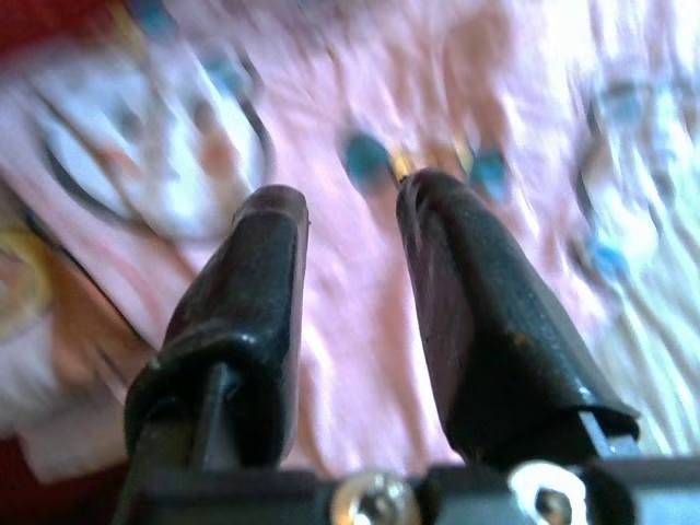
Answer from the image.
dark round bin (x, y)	no dark round bin in this image
point (389, 441) camera depth	11.0 inches
range to the pink blanket at pixel (361, 329)	11.9 inches
